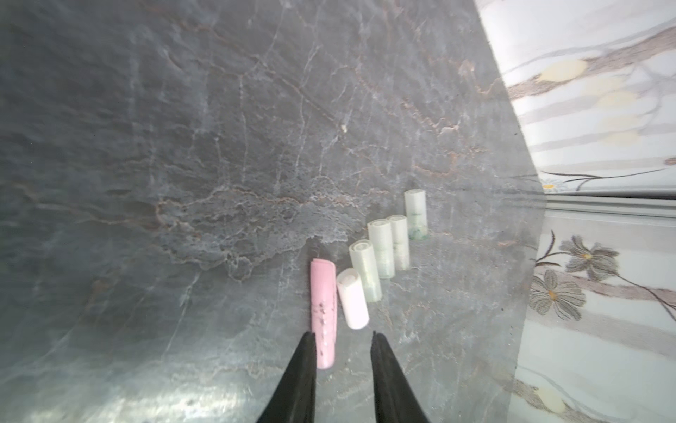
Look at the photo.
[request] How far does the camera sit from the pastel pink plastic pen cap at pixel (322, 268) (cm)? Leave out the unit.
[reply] 12.8
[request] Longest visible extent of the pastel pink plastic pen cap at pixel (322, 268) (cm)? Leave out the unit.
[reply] 5.8
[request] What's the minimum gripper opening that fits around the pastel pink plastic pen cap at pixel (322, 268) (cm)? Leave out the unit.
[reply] 1.4
